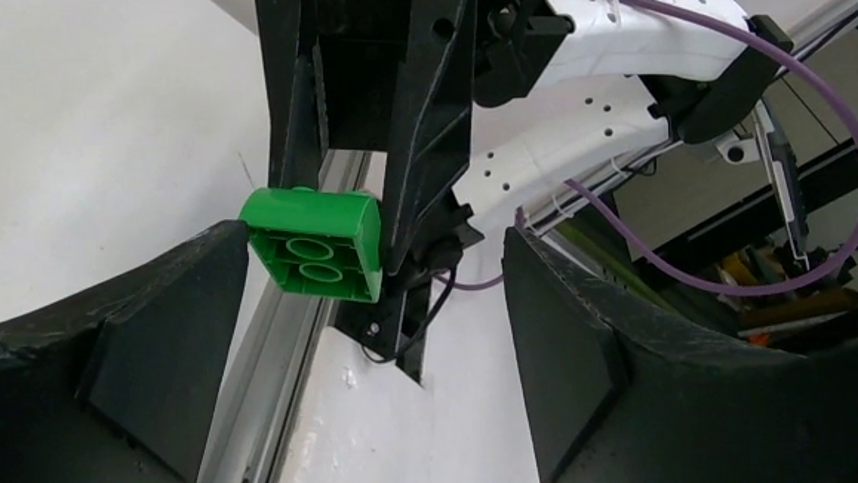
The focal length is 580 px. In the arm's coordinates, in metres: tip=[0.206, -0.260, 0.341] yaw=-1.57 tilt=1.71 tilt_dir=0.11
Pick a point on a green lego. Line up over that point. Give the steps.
Green lego: pixel (316, 242)
Spot straight below the gripper: (366, 242)
Offset right in the picture ≈ -0.009 m
Offset up in the picture ≈ 0.002 m
Picture right, in the arm's axes = (cos(yaw), sin(yaw)) = (cos(-1.57), sin(-1.57)) = (0.001, -1.000)
Picture up, in the arm's axes = (-sin(yaw), cos(yaw)) = (1.000, 0.001)
Move = offset right × picture right + offset up × picture up = -0.009 × (0.001, -1.000) + 0.002 × (1.000, 0.001) = (0.002, 0.009) m
Goal = tip + move = (0.206, -0.260) + (0.002, 0.009) = (0.208, -0.251) m
Distance to move = √(0.002² + 0.009²) = 0.009 m
Lined up before the move (within 0.02 m)? 0.009 < 0.02, so yes
